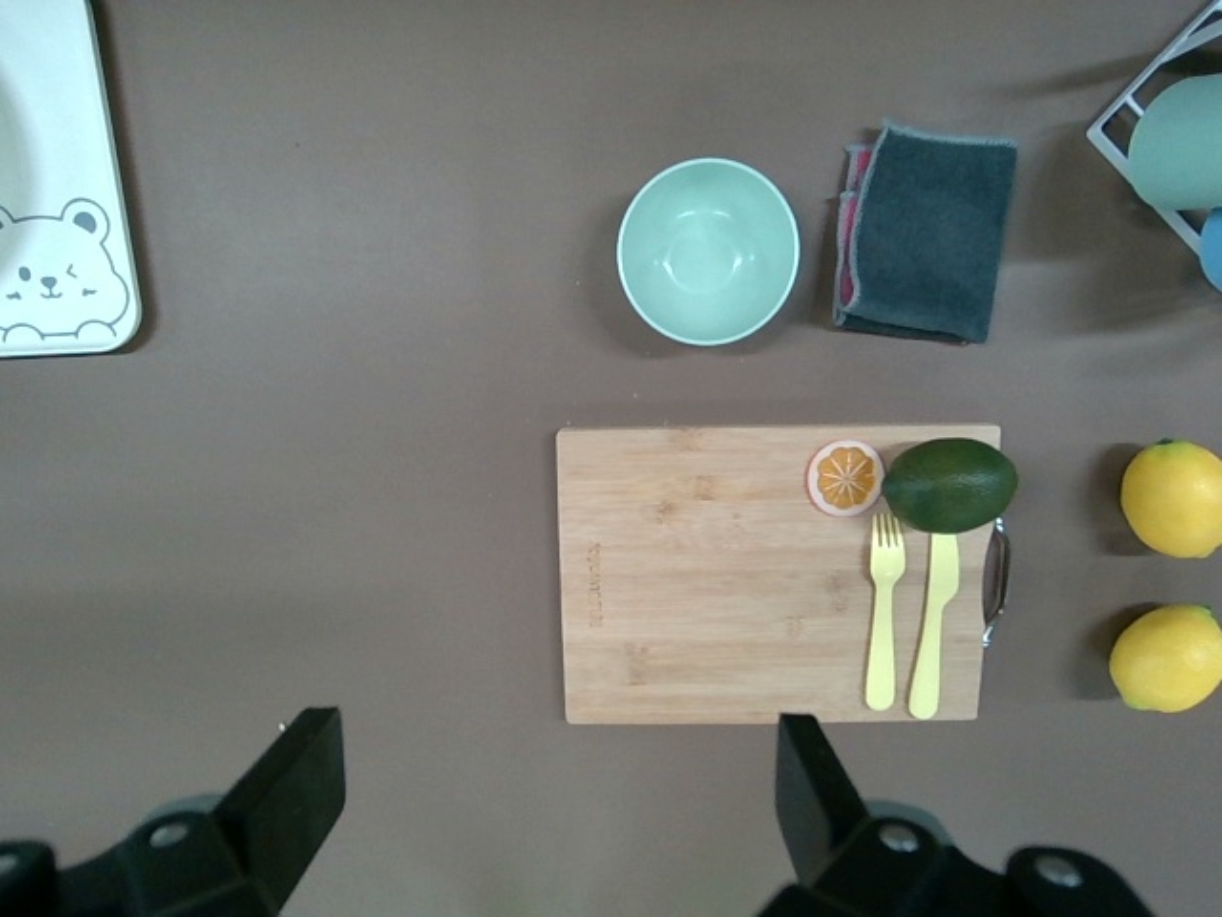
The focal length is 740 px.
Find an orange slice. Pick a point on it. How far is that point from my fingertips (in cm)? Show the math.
Where the fingertips would meet: at (567, 730), depth ≈ 16.4 cm
Orange slice: at (846, 469), depth ≈ 54.6 cm
Forward = object depth - fingertip depth = 54.6 - 16.4 = 38.2 cm
Right of the fingertips ≈ 18.2 cm
Down from the fingertips ≈ -5.4 cm
Straight-line distance = √(forward² + right² + down²) = √(38.2² + 18.2² + (-5.4)²) = 42.7 cm
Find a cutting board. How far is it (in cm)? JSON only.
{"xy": [715, 597], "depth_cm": 57.1}
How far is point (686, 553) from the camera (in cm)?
56.5
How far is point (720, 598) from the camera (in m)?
0.571
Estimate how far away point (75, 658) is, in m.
0.608
